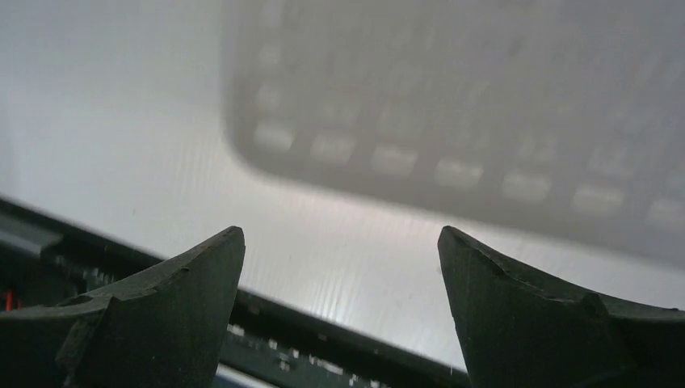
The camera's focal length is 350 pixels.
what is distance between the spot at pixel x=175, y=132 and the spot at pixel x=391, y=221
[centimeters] 14.5cm.
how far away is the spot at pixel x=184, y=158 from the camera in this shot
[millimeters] 223mm.
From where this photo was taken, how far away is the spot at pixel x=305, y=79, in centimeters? 18.7cm.
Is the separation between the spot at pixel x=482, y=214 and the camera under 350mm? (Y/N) Y.
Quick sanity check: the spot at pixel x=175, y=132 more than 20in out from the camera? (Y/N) N.
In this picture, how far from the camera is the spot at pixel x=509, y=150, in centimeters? 17.8cm.
